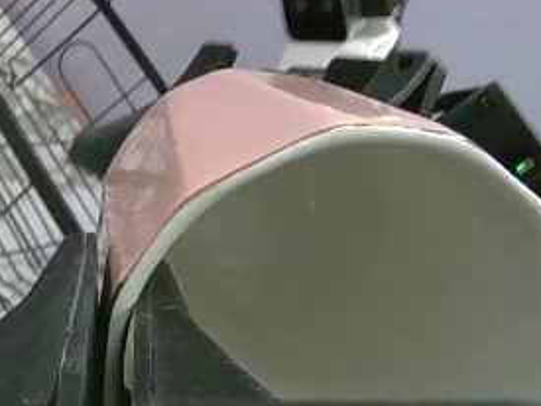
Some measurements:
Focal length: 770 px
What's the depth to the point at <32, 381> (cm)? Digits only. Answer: 7.8
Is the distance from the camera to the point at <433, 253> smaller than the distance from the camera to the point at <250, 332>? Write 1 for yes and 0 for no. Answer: 1
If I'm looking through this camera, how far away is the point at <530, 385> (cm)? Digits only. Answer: 14.7
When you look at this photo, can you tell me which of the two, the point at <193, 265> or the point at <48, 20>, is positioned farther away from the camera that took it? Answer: point at <48, 20>
